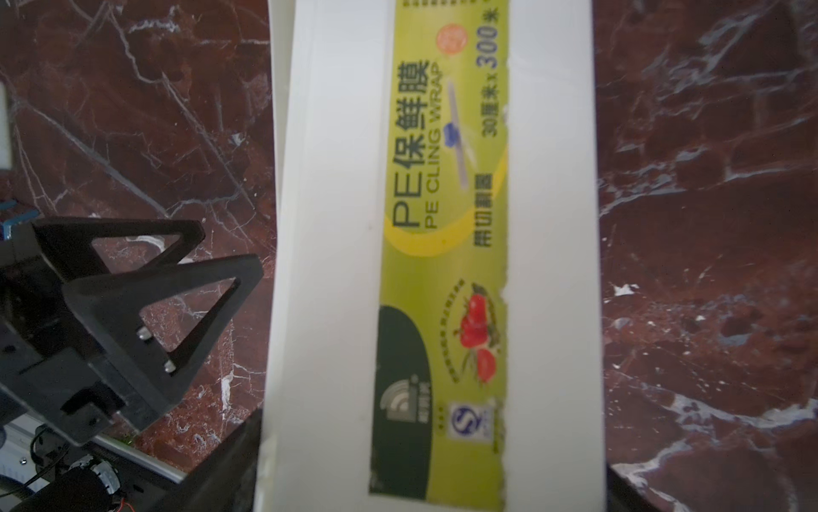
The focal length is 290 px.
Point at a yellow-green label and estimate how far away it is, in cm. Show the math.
Pixel: (439, 431)
Endpoints: (383, 252), (506, 255)
Span in pixels = sqrt((506 - 383)^2 + (255 - 252)^2) = 123 px
Real span ≈ 3.0 cm
Distance from the camera = focal length * real span / span in pixels = 290 * 3.0 / 123 = 7.1 cm
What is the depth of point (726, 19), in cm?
17.8
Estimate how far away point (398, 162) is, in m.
0.073
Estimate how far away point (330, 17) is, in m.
0.079
